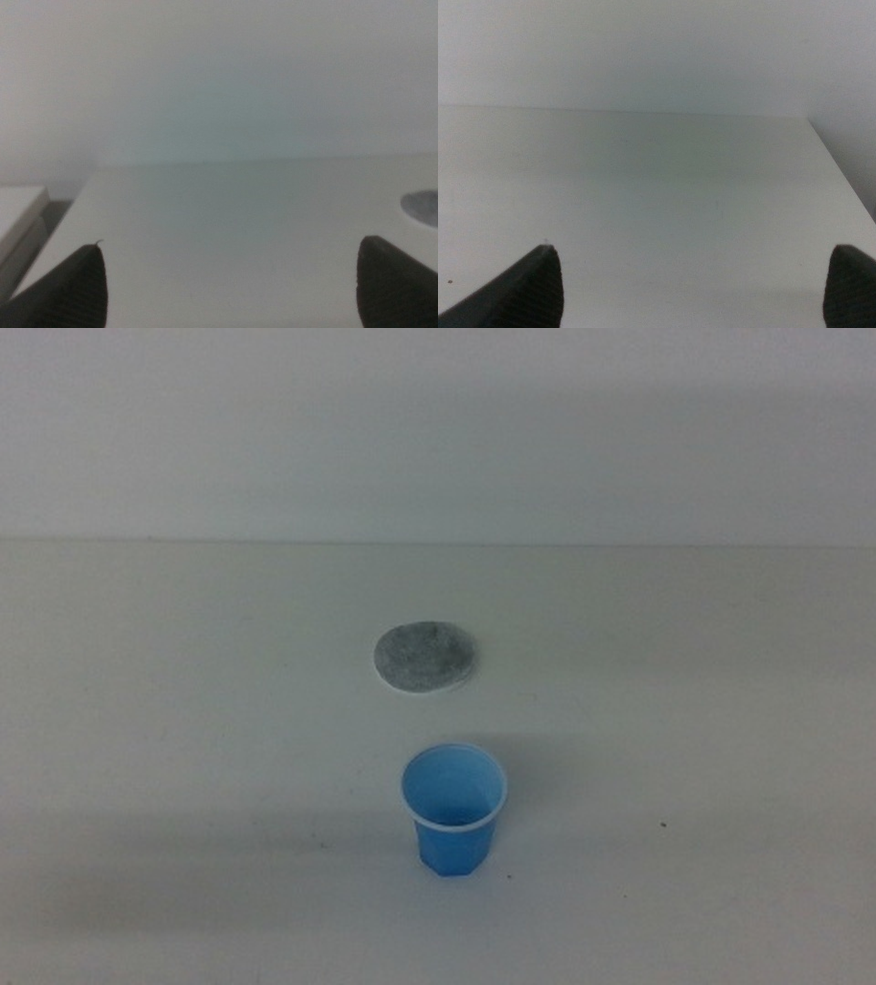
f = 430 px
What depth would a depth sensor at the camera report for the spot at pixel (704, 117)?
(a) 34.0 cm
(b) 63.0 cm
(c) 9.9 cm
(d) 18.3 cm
(b)
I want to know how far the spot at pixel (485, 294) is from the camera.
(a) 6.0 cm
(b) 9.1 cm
(b)
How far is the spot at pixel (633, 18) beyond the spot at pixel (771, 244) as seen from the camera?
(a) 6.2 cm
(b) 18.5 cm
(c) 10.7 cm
(b)
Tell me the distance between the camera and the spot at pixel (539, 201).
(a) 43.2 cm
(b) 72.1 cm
(a)
